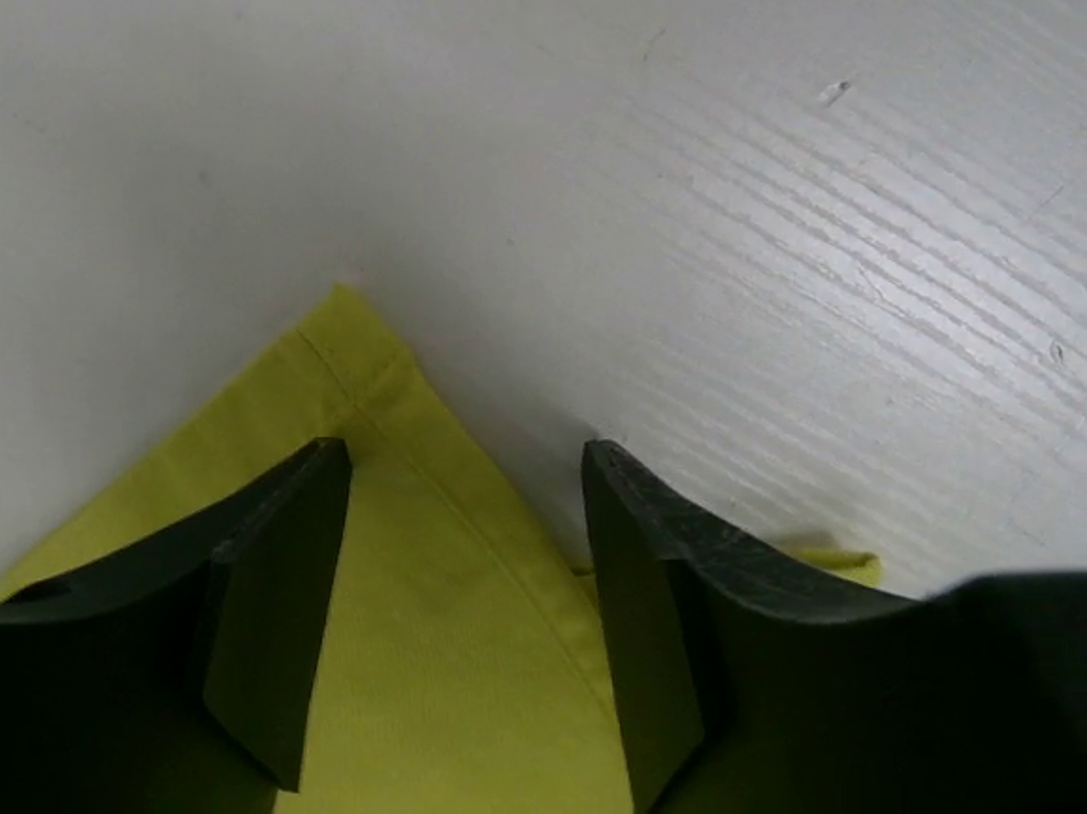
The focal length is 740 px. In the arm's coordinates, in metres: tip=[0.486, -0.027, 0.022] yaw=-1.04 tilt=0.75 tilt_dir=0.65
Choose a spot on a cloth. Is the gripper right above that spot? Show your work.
Cloth: at (460, 700)
Going straight down, the gripper lands at: (460, 452)
Offset right in the image: about 0.000 m
Offset up in the image: about -0.053 m
Image right, in the arm's axes = (cos(yaw), sin(yaw)) = (cos(-1.04), sin(-1.04)) = (0.506, -0.862)
Image up, in the arm's axes = (-sin(yaw), cos(yaw)) = (0.862, 0.506)
Move = offset right * image right + offset up * image up = 0.000 * (0.506, -0.862) + (-0.053) * (0.862, 0.506) = (-0.046, -0.027) m
Goal = tip + move = (0.486, -0.027) + (-0.046, -0.027) = (0.440, -0.054) m
Distance to move = sqrt((-0.046)^2 + (-0.027)^2) = 0.053 m
Lined up (within 0.02 m)? 0.053 >= 0.02, so no
